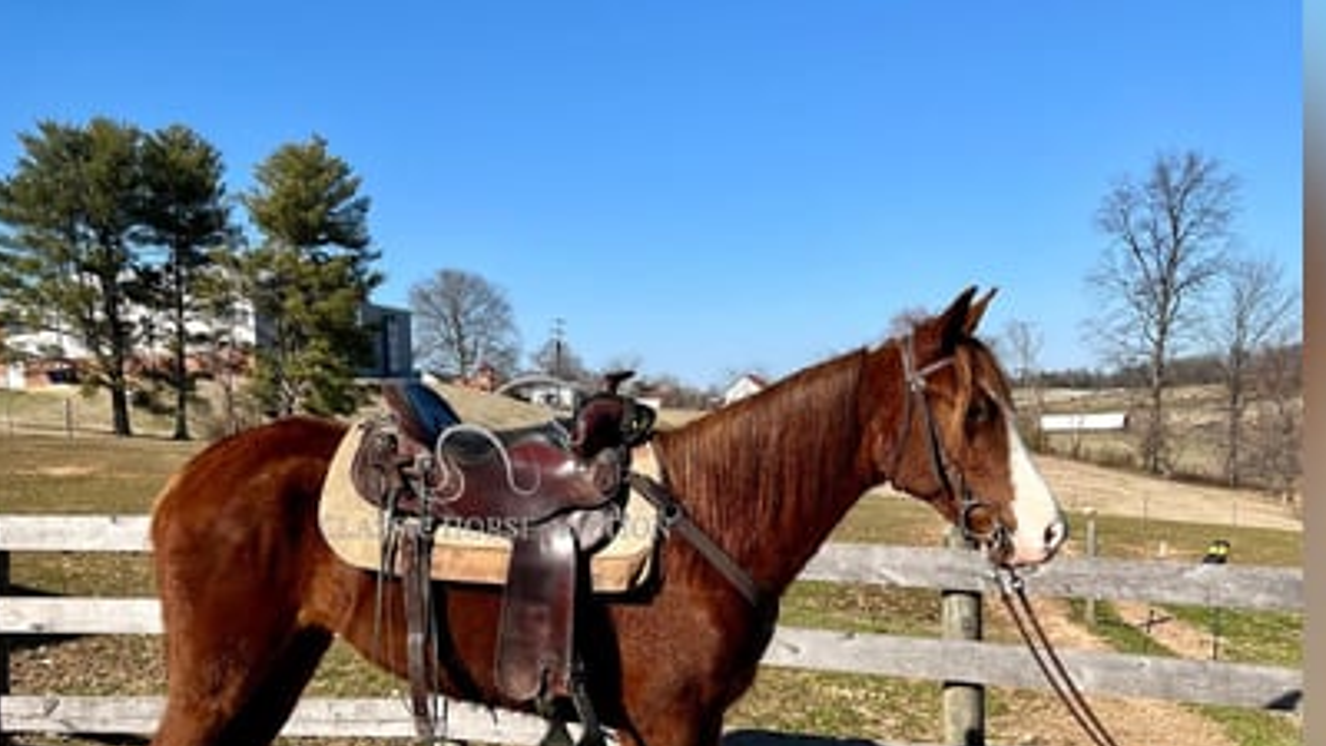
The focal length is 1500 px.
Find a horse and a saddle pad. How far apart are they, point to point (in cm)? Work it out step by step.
Horse: at (628, 644), depth: about 329.9 cm
Saddle pad: at (482, 545), depth: about 332.7 cm
Gap across the image: about 38.9 cm
Depth gap = 332.7 - 329.9 = 2.8 cm
Total distance = sqrt(gap across the image^2 + depth gap^2) = sqrt(38.9^2 + 2.8^2) = 39.0 cm
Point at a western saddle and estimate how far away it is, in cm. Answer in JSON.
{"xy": [518, 508], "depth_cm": 331.7}
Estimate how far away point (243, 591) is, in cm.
354.7
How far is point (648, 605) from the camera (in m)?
3.282
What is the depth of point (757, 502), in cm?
329.2
